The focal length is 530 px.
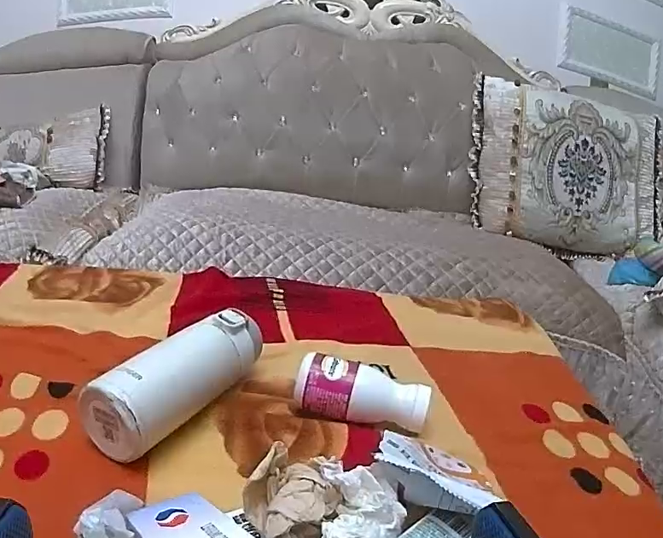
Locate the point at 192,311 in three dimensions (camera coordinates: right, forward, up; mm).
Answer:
(-158, 584, -47)

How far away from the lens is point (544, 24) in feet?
5.897

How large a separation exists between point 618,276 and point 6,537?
65.28 inches

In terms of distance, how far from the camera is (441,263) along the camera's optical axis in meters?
1.248

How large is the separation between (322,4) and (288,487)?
1818 millimetres

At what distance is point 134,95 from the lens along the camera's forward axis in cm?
171.1

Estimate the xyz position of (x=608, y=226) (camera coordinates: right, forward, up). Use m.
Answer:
(0.914, 1.562, 0.174)

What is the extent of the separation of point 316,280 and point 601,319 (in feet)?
2.460

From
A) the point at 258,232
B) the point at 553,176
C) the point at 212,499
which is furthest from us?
the point at 553,176

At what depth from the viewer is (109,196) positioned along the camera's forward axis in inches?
63.02

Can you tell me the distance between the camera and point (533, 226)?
1.568 meters

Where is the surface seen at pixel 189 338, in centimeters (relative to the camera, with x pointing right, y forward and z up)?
(-11.2, 40.4, -5.4)

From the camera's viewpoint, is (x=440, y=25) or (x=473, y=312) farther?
(x=440, y=25)

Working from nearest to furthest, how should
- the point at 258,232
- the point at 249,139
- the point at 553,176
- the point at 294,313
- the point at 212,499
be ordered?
the point at 212,499 → the point at 294,313 → the point at 258,232 → the point at 553,176 → the point at 249,139

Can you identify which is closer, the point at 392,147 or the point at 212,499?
the point at 212,499

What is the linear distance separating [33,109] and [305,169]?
1041mm

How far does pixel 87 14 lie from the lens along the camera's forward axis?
5.792ft

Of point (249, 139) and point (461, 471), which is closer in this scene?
point (461, 471)

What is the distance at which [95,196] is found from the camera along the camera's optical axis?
1.554 metres

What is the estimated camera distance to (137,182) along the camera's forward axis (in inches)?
69.69

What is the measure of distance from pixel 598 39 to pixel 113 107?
6.201 feet

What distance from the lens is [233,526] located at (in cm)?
23.6

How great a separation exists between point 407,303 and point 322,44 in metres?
1.271
